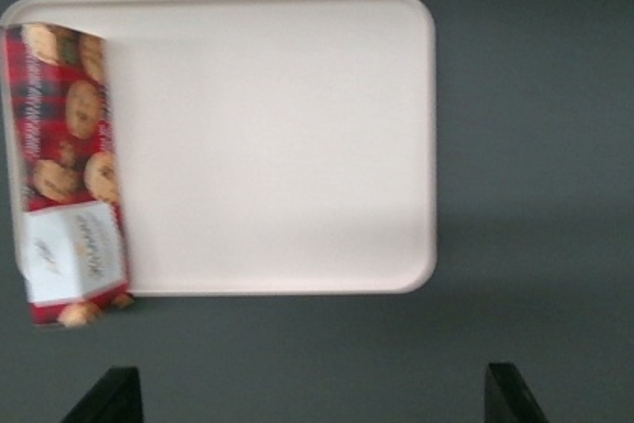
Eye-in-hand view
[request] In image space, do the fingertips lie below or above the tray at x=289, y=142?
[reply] below
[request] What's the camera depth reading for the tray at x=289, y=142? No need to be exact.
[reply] 0.46 m
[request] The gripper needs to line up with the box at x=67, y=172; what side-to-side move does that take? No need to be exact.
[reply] left 0.19 m
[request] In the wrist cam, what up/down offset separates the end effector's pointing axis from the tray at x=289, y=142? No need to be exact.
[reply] up 0.03 m
